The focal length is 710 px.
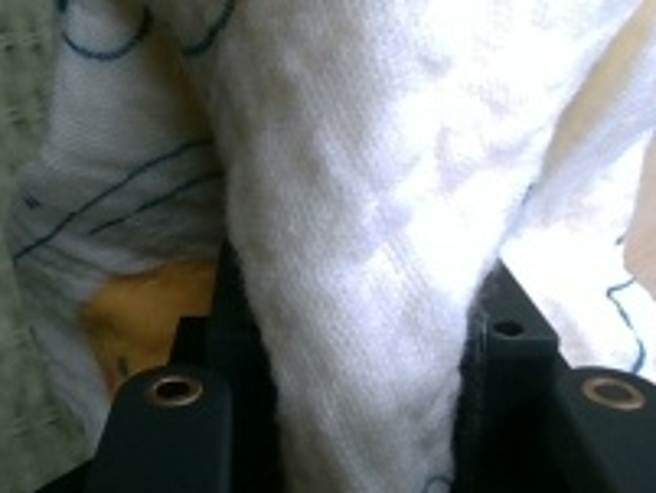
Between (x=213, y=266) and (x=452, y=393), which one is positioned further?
(x=213, y=266)

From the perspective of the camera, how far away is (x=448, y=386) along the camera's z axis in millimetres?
78

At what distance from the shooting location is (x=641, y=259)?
0.417m

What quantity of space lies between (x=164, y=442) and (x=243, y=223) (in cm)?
2.4

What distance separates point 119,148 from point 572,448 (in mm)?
63

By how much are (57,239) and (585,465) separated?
70mm

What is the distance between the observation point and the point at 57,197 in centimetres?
9.2

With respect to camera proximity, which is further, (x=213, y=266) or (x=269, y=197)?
(x=213, y=266)

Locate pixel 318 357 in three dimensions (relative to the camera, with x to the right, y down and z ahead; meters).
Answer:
(-0.001, 0.011, 0.073)

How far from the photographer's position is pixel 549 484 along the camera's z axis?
7.6 cm

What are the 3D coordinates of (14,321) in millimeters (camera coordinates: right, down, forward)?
(-99, 24, 218)

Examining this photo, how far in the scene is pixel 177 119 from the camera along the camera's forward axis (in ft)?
0.294

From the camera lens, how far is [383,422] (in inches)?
2.93

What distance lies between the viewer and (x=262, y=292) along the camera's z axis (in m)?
0.075

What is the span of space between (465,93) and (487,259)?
19 mm

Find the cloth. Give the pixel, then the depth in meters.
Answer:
[380,122], 0.071 meters

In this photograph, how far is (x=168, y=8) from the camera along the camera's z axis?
0.078 m
